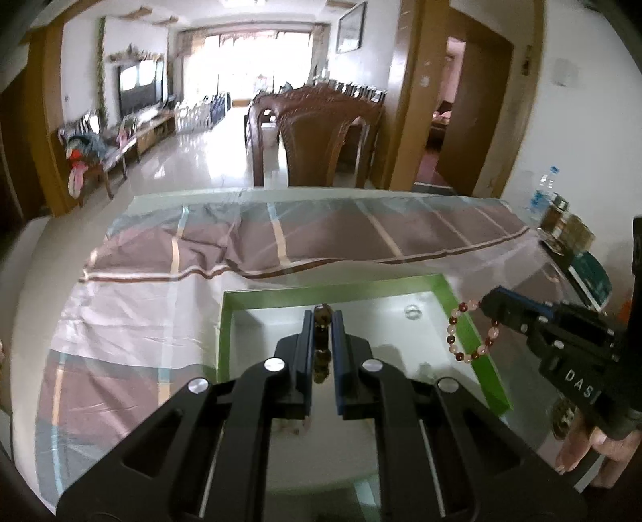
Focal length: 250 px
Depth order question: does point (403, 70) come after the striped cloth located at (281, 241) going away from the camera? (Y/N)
Y.
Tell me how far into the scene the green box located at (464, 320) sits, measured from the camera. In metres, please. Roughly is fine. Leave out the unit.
0.26
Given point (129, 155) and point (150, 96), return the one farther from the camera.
point (150, 96)
